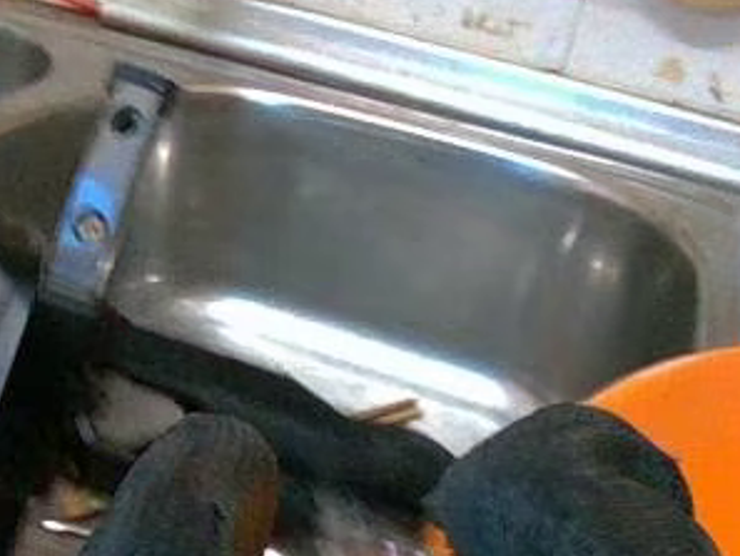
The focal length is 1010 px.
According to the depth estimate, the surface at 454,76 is 24.9 in from the camera.
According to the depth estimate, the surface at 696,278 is 18.5 in from the camera.
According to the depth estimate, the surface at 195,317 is 24.7 in from the camera.
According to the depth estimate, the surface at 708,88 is 24.0 in from the camera.
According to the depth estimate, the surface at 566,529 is 3.1 in from the camera.
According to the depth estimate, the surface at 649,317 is 19.8 in from the camera.
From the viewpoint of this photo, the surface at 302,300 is 24.8 in away.
